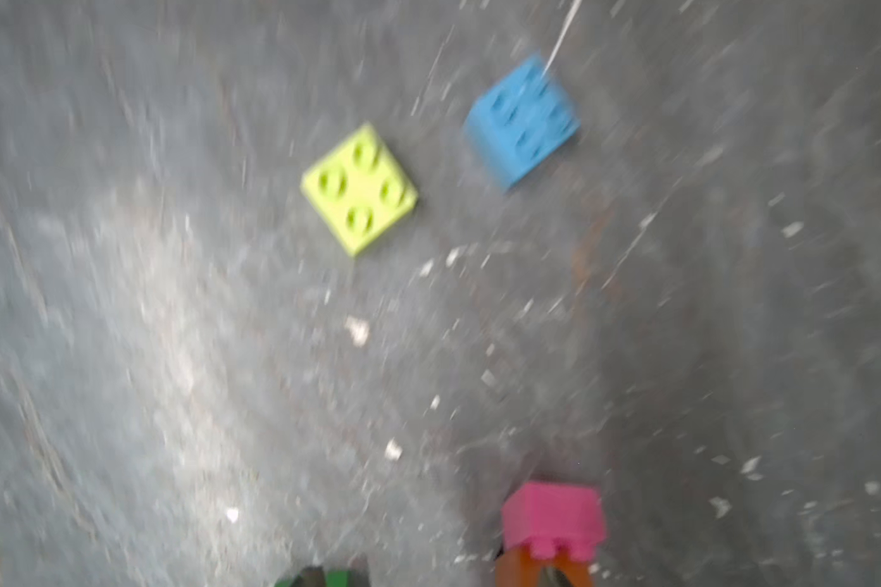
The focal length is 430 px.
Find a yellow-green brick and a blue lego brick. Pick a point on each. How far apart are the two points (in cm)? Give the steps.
Yellow-green brick: at (360, 191), depth ≈ 16.1 cm
Blue lego brick: at (520, 123), depth ≈ 16.7 cm
Gap in the image plane ≈ 6.8 cm
Depth gap = 16.7 − 16.1 = 0.6 cm
Distance = √(gap in the image plane² + depth gap²) = √(6.8² + 0.6²) = 6.8 cm
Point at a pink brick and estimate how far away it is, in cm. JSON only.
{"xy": [550, 513], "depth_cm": 16.9}
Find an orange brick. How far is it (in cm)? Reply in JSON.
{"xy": [516, 571], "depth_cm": 17.0}
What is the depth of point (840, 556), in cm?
22.7
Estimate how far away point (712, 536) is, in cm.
21.5
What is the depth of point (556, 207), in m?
0.192
